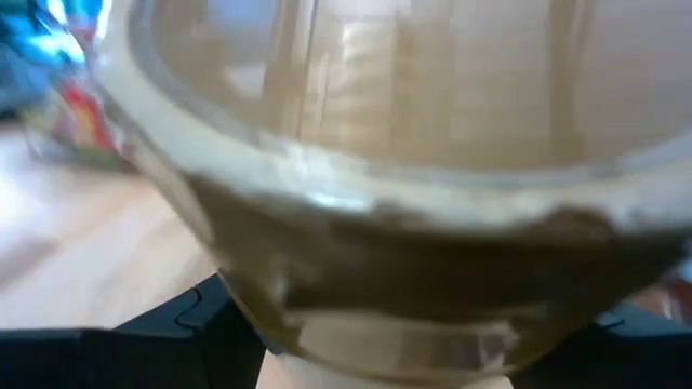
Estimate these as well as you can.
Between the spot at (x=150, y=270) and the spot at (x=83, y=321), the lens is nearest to the spot at (x=83, y=321).
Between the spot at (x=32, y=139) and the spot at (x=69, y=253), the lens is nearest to the spot at (x=69, y=253).
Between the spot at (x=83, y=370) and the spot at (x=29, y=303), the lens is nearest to the spot at (x=83, y=370).
